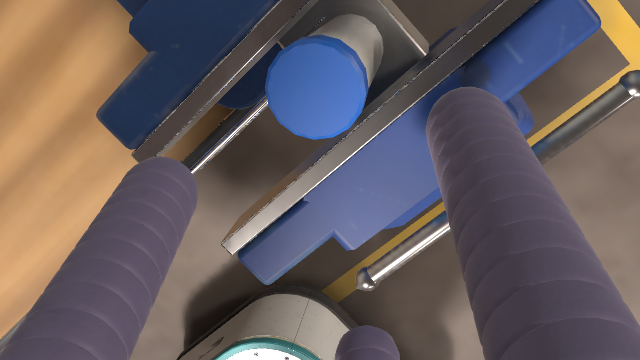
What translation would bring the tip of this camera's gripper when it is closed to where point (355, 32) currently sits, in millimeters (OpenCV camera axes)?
(9, -59, 57)

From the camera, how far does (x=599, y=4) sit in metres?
0.99

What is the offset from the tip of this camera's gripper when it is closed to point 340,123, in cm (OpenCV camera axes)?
(0.3, -2.5, 3.0)

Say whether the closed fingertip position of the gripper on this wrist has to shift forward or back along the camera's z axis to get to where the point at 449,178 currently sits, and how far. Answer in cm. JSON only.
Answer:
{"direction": "back", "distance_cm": 4.7}

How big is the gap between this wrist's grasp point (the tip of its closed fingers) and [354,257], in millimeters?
1134

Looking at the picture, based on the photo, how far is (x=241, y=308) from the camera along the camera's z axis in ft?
4.13

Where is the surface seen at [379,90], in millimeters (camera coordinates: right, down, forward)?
(25, -38, 245)

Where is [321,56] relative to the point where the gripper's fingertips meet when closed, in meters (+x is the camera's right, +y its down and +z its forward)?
(-0.002, -0.044, 0.023)

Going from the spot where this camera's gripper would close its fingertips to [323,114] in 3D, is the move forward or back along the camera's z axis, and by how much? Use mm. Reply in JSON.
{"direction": "forward", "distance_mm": 29}

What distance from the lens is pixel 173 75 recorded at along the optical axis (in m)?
0.19

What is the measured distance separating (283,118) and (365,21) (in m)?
0.08

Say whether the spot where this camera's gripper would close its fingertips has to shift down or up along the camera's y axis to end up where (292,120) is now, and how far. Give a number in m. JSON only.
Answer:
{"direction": "up", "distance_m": 0.027}

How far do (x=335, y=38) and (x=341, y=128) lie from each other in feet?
0.09

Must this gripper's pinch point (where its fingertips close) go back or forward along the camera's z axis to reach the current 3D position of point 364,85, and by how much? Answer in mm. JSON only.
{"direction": "forward", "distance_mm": 25}

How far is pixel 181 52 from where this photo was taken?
18.9 centimetres

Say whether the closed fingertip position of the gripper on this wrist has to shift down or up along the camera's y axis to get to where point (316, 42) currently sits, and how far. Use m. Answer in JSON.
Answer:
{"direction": "up", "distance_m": 0.048}

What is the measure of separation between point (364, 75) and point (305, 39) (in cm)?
2.0

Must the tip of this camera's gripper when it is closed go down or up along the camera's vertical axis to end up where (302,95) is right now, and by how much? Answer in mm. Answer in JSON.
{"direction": "up", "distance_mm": 34}

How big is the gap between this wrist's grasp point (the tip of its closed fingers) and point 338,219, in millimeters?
60

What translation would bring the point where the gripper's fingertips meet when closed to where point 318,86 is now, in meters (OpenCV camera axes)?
(-0.003, -0.036, 0.027)
